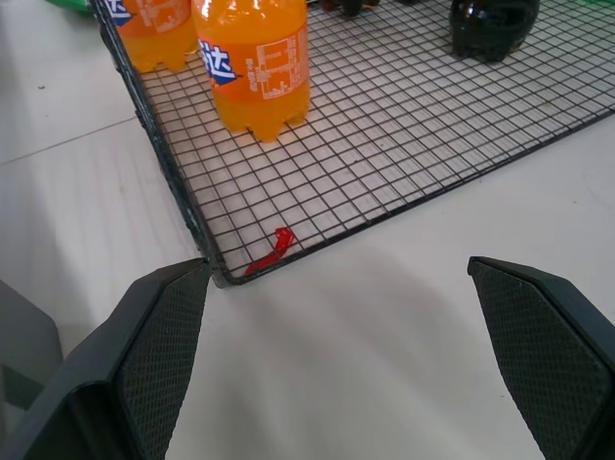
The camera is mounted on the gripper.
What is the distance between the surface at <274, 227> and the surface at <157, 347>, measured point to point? 14.0 cm
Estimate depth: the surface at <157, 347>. 7.0 cm
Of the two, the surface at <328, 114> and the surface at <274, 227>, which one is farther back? the surface at <328, 114>
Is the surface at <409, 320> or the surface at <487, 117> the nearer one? the surface at <409, 320>
